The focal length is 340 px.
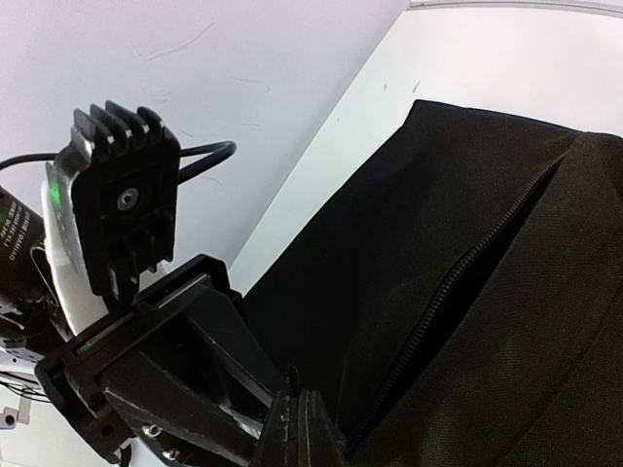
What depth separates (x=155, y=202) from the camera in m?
0.092

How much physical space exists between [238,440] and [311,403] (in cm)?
3.0

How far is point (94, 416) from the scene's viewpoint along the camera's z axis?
9.6cm

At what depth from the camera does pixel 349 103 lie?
54.0 cm

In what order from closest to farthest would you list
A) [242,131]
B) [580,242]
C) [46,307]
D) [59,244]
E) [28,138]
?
1. [59,244]
2. [580,242]
3. [46,307]
4. [28,138]
5. [242,131]

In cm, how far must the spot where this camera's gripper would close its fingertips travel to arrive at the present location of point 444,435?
9.0

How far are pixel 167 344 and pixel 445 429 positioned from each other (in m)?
0.133

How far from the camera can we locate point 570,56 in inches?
10.54

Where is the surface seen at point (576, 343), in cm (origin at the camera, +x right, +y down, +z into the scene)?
(11.8, 4.8, 10.7)

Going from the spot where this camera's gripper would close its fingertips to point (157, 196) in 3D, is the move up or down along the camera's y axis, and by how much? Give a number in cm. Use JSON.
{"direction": "up", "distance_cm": 6.2}

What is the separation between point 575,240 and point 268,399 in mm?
150

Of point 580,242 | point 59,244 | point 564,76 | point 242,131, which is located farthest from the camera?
point 242,131

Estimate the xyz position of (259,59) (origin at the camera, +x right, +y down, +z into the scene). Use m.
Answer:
(-0.073, -0.282, 0.490)

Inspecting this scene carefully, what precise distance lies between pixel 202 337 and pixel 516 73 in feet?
1.409

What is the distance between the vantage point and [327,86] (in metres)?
0.563

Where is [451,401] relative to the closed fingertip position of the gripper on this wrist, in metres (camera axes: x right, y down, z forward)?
(0.069, 0.030, 0.045)

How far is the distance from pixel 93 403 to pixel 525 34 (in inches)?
21.46

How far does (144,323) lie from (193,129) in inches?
17.28

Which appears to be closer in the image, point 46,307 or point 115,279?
point 115,279

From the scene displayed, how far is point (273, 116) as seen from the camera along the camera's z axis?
0.543m

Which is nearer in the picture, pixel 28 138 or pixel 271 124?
pixel 28 138

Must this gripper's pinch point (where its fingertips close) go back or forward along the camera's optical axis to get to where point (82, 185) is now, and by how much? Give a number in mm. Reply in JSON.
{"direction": "back", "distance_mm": 27}

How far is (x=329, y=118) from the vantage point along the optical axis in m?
0.565

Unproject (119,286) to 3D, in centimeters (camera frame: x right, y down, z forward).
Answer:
(-6.1, 1.7, 9.8)

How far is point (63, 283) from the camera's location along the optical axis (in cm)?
9.8

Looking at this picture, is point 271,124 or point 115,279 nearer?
point 115,279

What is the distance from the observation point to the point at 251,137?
0.541m
